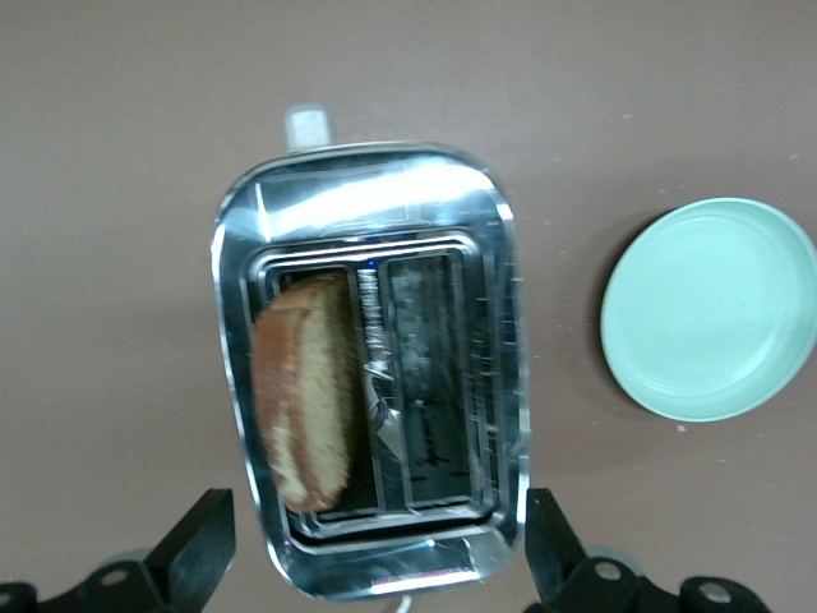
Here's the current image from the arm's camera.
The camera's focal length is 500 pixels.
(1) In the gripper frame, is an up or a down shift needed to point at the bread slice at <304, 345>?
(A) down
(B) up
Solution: B
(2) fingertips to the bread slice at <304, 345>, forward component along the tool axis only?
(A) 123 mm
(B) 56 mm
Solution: B
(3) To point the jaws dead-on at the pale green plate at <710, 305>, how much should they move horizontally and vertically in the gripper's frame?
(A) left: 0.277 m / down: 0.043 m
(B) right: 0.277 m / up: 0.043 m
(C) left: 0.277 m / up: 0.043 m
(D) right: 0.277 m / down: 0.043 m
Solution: B
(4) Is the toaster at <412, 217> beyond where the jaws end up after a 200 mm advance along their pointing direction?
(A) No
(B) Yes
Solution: A
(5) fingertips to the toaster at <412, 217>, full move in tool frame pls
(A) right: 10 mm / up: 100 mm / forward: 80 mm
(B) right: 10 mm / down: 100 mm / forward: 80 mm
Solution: A
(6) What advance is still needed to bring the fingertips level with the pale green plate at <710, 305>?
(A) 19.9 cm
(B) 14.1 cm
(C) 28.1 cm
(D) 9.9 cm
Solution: C
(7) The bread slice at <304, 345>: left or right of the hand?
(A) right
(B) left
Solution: B
